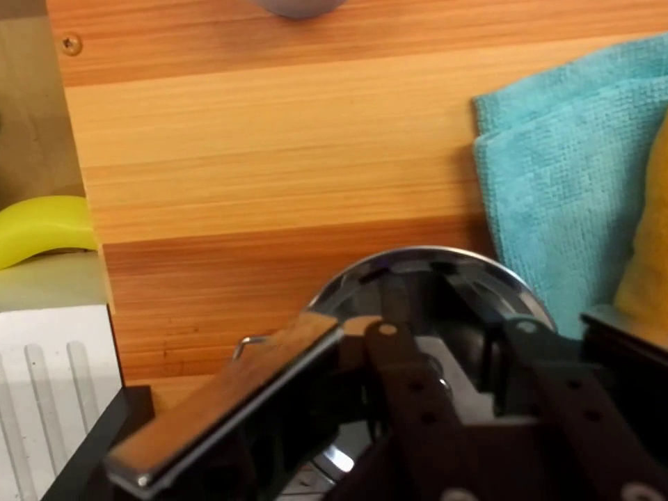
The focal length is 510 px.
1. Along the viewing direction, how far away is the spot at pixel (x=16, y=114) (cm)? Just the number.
28.1
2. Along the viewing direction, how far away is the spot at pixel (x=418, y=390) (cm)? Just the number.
9.5
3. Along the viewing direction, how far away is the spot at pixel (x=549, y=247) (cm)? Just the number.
18.7
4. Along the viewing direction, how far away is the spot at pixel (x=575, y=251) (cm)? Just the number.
18.7
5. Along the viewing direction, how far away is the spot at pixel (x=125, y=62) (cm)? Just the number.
18.6
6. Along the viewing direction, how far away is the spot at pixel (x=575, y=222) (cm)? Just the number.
18.5
